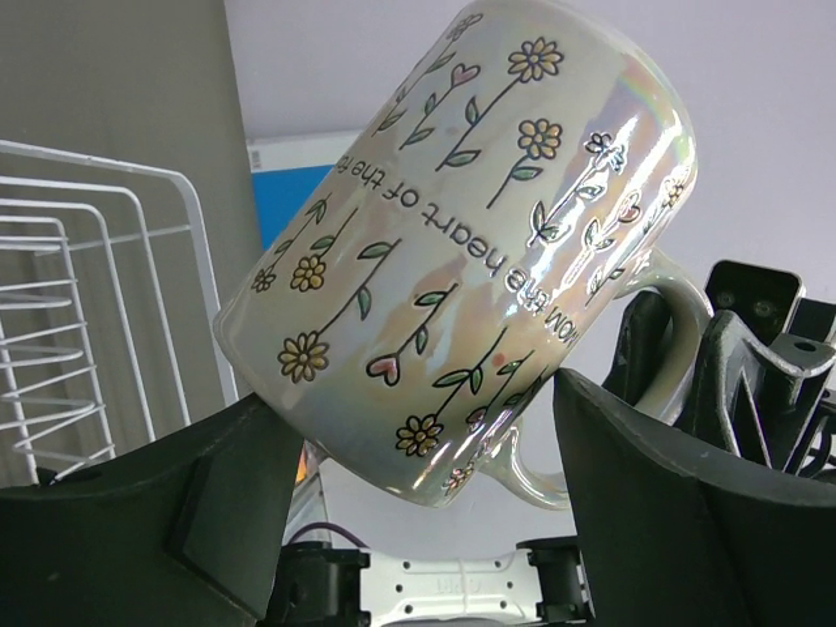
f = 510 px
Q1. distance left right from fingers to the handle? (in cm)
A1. right 3.6

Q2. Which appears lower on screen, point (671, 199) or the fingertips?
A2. the fingertips

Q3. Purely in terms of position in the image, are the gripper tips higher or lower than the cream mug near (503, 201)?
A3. lower

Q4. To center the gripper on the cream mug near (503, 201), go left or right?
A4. right

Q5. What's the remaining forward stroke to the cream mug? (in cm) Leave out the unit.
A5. 0.7

